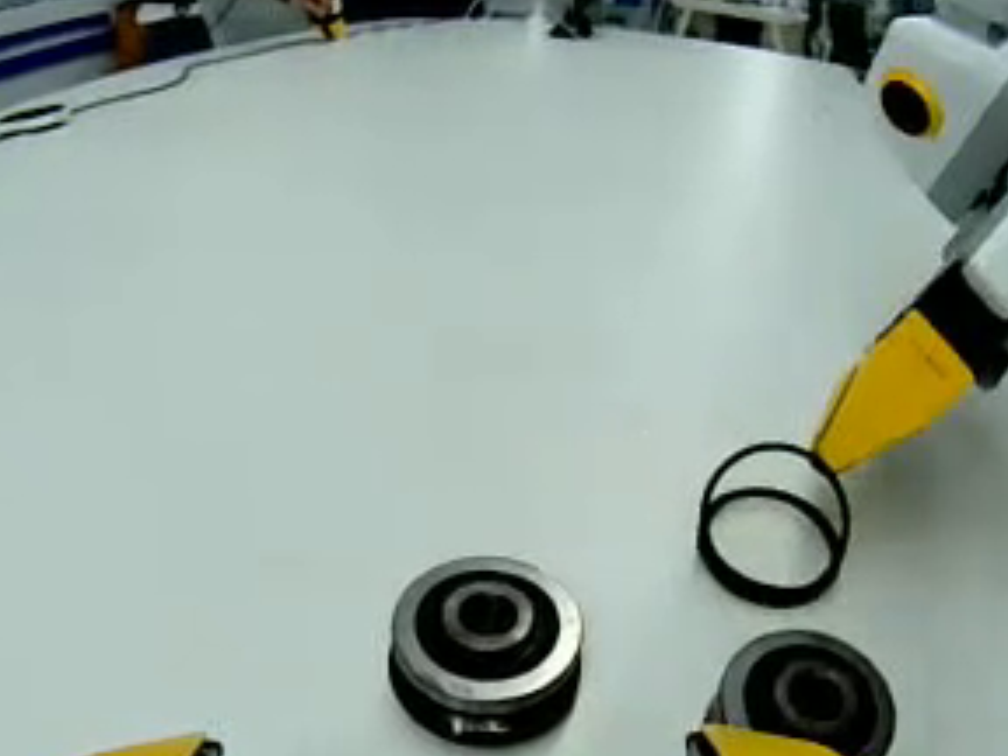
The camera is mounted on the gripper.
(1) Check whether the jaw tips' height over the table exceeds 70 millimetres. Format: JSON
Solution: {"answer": false}
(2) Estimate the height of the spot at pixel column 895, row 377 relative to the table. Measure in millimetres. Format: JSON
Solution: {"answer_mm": 54}
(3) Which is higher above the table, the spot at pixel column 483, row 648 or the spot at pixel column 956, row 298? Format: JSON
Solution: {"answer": "spot at pixel column 956, row 298"}
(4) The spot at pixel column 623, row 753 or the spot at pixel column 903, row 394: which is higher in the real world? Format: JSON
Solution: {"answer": "spot at pixel column 903, row 394"}
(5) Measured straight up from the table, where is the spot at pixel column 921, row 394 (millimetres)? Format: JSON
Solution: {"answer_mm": 52}
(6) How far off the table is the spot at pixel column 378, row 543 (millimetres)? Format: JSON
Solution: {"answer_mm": 0}
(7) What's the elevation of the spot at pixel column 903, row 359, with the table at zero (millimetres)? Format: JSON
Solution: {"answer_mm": 58}
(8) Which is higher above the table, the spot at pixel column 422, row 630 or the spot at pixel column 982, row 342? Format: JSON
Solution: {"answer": "spot at pixel column 982, row 342"}
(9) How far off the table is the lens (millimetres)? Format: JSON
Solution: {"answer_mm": 147}
